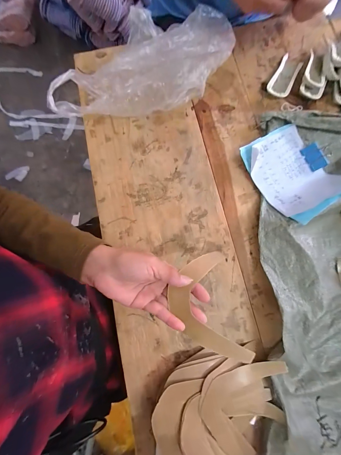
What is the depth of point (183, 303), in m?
0.266
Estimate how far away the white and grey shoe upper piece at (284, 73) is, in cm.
44.6
